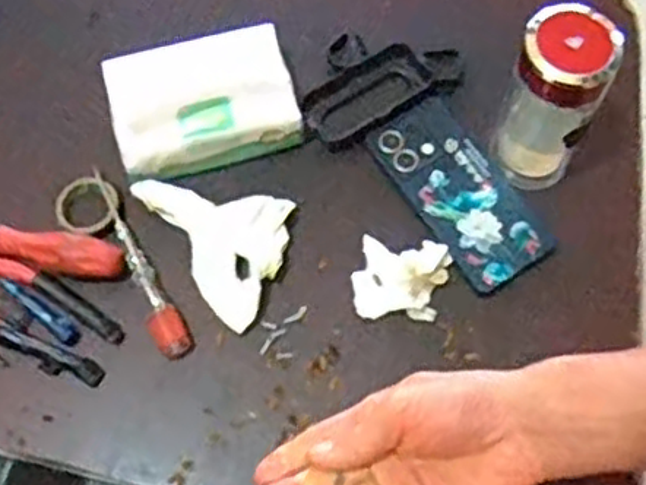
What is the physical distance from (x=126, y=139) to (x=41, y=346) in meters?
0.16

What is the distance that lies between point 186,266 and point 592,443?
0.34 metres

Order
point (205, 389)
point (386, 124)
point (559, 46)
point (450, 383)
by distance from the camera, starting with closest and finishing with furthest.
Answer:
point (450, 383)
point (559, 46)
point (205, 389)
point (386, 124)

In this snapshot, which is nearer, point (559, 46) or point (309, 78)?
point (559, 46)

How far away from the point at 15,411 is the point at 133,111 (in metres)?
0.23

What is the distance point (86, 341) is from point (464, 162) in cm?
31.8

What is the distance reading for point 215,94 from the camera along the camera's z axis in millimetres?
663

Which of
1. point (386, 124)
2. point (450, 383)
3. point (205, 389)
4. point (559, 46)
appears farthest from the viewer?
point (386, 124)

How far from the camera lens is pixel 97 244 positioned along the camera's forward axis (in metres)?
0.66

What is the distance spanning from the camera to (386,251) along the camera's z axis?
2.184 ft

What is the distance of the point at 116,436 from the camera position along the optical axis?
63.4cm

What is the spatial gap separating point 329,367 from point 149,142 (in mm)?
217

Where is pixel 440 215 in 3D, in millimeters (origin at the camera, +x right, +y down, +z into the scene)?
(92, -22, 677)

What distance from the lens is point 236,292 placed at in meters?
0.66

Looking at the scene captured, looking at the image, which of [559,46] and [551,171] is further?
[551,171]

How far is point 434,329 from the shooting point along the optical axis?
655mm

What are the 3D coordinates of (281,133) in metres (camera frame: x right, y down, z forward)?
(-0.032, -0.085, 0.675)

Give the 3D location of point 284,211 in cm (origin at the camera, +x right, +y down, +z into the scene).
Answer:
(-3.0, -2.5, 67.2)

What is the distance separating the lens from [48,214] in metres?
0.68

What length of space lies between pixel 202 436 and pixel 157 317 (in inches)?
3.53

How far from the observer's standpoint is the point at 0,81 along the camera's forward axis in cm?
73.8

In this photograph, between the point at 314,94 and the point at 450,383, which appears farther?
the point at 314,94

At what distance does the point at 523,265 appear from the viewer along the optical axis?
664mm
